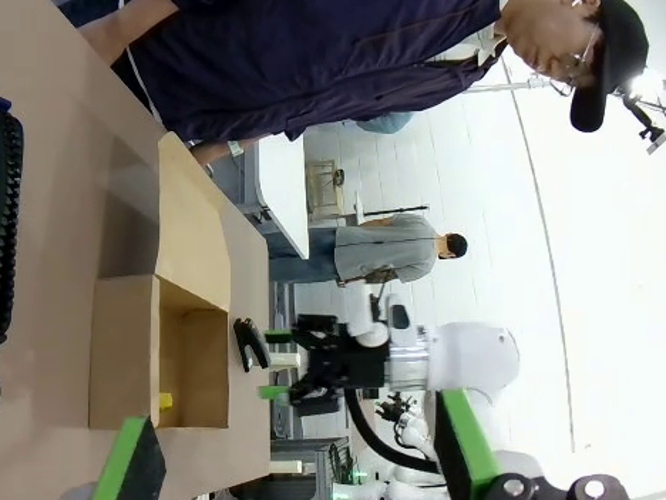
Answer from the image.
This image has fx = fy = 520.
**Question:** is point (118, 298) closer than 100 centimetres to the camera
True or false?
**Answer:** true

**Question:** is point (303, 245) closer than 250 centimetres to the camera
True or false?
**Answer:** true

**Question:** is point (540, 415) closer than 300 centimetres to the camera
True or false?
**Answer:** false

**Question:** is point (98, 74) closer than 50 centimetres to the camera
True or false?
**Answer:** false

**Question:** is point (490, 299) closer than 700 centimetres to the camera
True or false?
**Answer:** true

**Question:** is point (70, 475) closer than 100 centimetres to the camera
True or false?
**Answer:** true

